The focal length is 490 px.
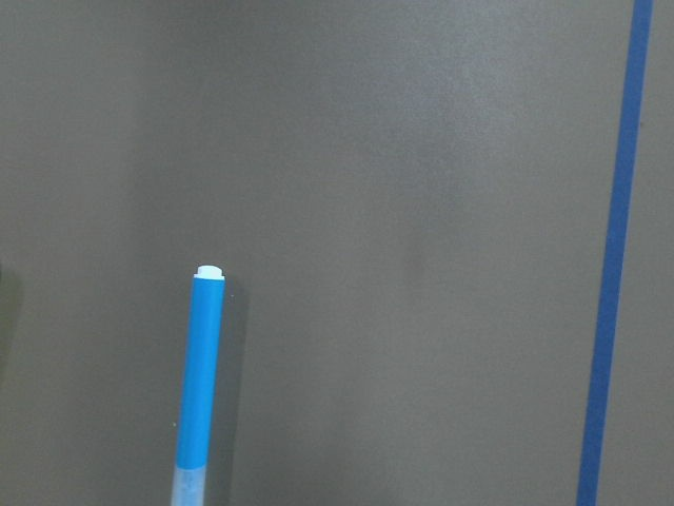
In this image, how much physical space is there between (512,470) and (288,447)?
114 mm

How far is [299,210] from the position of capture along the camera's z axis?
9.90 inches

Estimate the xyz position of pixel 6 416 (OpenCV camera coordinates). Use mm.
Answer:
(-169, 85, 247)

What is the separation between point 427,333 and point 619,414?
4.20 inches

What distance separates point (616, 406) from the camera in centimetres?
24.8

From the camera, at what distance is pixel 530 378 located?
0.814 feet

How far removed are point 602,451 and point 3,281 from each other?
319 millimetres

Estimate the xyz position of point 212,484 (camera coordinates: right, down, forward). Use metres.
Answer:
(-0.063, 0.118, 0.245)

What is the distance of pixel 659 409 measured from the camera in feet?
0.812

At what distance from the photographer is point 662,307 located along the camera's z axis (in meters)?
0.249

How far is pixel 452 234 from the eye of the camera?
0.823 feet

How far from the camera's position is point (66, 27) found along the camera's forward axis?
0.256m

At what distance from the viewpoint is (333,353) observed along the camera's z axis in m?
0.248

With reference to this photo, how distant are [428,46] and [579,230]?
0.124m

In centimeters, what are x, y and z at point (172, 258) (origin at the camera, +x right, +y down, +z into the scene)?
(-8.5, 0.4, 25.0)

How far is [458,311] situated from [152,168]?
0.574 feet

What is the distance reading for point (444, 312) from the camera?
249 mm

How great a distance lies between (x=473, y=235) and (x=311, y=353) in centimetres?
10.3
